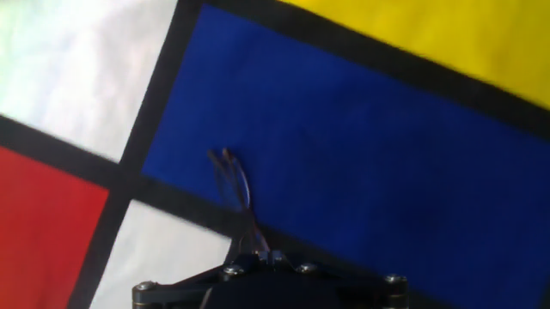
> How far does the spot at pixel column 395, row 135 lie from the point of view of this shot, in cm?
34.3 cm.
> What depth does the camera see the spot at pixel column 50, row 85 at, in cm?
It's about 35.2 cm away.
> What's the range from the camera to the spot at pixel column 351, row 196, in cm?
Roughly 34.5 cm.
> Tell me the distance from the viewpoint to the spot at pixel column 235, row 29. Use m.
About 0.346 m.
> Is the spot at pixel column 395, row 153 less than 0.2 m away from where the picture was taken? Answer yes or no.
No.
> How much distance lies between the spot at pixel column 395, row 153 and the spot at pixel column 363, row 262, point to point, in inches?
Just about 4.0 in.
